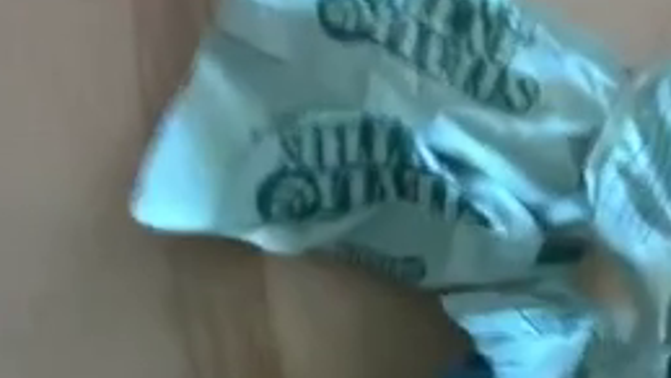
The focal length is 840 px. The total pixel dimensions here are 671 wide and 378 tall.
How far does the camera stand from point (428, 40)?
4.51 inches

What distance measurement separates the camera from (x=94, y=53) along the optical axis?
0.122m

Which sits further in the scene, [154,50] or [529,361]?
[154,50]

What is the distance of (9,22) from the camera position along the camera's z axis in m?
0.122

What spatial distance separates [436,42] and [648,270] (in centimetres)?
4.1

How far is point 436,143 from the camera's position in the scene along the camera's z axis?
110mm

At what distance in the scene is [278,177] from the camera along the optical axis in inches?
4.29

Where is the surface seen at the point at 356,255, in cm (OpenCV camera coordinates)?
(0.3, 0.9, 11.1)

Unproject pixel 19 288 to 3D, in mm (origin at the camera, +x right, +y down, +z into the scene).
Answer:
(-37, 12, 113)

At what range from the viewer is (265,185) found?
0.109 m

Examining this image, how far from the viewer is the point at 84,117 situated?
11.9 cm

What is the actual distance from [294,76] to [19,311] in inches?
1.74

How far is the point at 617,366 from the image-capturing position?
103 millimetres

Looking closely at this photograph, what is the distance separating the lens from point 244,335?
113 mm

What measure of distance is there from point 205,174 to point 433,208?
28 mm

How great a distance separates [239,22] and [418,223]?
0.117 ft

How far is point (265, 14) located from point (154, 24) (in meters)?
0.017

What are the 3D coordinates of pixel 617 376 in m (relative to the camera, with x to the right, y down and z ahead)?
(0.036, 0.024, 0.103)

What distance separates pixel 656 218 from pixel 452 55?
0.035m
